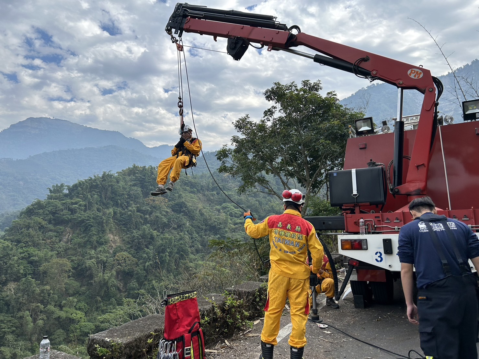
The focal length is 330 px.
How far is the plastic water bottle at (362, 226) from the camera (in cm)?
435.5
